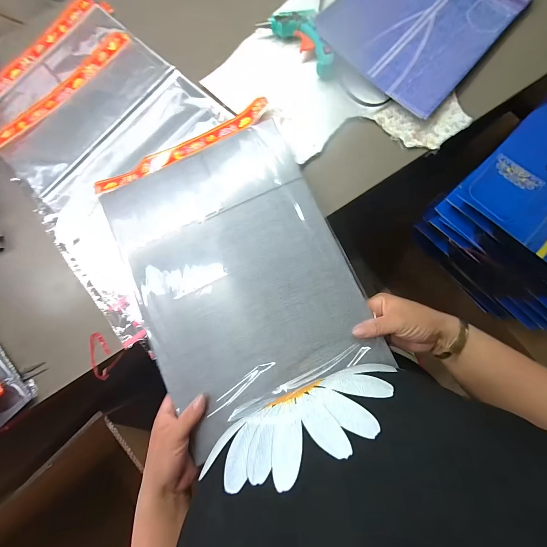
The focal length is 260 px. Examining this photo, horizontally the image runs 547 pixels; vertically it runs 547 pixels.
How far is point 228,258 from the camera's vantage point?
35.0 cm

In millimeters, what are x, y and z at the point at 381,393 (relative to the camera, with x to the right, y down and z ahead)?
(87, 97, 213)

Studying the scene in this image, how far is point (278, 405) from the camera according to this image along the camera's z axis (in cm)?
24.0

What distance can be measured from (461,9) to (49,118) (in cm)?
68.4

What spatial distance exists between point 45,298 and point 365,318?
47.0 centimetres

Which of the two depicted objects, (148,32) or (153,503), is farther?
(148,32)

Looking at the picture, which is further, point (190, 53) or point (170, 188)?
point (190, 53)

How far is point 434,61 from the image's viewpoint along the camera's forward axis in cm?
39.5

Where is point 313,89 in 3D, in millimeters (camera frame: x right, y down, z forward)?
(64, -291, 418)

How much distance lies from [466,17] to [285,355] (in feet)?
1.882

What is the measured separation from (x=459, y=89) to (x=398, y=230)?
45.2 centimetres

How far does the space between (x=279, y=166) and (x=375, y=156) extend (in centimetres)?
14.9

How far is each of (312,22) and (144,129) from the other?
1.022ft

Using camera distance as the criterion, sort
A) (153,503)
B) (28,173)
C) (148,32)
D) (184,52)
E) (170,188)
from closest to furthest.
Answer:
(153,503) → (170,188) → (28,173) → (148,32) → (184,52)

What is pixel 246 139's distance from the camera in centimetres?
38.6

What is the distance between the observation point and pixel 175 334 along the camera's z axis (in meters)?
0.335

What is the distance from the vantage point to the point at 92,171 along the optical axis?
0.421m

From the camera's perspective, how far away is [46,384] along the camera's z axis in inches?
14.59

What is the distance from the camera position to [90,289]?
0.387 m

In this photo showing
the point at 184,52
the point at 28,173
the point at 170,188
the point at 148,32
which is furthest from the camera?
the point at 184,52

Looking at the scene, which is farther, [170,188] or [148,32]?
[148,32]

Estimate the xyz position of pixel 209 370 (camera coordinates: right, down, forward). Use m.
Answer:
(-0.081, 0.122, 0.332)

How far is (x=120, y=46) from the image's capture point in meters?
0.453
